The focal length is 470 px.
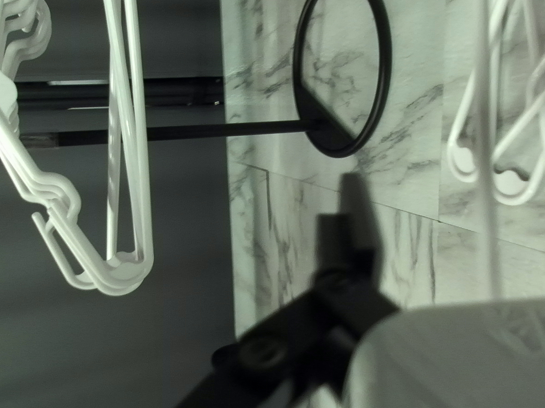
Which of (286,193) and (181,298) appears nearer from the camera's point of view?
(286,193)

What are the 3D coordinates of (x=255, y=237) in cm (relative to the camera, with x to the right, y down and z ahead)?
(-2.3, 4.7, 67.7)

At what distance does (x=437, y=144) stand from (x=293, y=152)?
0.774 feet

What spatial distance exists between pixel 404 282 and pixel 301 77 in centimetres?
23.8

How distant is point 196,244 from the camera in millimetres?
872

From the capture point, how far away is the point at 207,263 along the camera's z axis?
884 millimetres

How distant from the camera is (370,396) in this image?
0.072m

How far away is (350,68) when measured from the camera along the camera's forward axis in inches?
16.19

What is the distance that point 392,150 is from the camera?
0.368 meters

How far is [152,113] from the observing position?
0.813 metres

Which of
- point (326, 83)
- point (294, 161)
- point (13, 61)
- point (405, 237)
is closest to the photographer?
point (13, 61)

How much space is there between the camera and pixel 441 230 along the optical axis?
325 millimetres

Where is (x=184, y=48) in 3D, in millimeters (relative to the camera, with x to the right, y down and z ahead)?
(-144, -258, 803)

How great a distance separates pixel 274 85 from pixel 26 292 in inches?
20.86

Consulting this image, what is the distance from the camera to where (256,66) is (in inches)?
23.89

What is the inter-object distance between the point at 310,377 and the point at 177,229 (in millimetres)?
767

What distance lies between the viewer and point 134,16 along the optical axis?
0.284 meters

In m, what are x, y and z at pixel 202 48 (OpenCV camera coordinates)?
(-0.116, -0.261, 0.814)

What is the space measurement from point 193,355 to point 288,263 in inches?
16.17

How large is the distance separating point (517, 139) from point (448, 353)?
220 mm

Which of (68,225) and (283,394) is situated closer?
(283,394)

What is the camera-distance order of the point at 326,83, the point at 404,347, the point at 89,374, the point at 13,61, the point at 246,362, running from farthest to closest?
the point at 89,374 → the point at 326,83 → the point at 13,61 → the point at 246,362 → the point at 404,347

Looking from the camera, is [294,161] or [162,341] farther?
[162,341]
